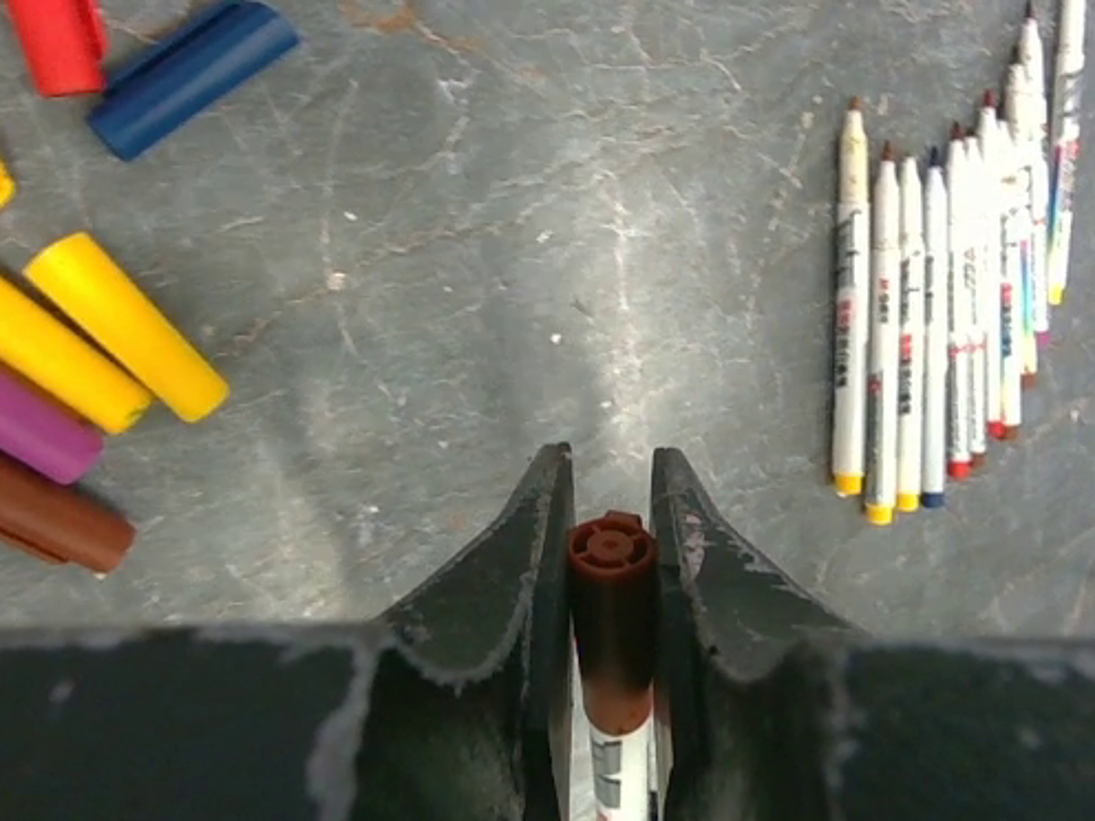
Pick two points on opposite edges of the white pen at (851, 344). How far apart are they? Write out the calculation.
Actual size ≈ 13.4 cm
Edge pixels: (848, 495), (856, 98)
Size in the image = √((856 − 848)² + (495 − 98)²) = 397 px
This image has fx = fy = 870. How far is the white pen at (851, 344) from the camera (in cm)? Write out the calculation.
Distance = focal length × actual size / size in the image = 870 × 13.4 / 397 = 29.4 cm
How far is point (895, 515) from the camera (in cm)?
33.0
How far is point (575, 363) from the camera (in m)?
0.236
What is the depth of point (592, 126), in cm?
22.7
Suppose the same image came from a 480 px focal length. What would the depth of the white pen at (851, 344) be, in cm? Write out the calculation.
Distance = focal length × actual size / size in the image = 480 × 13.4 / 397 = 16.2 cm
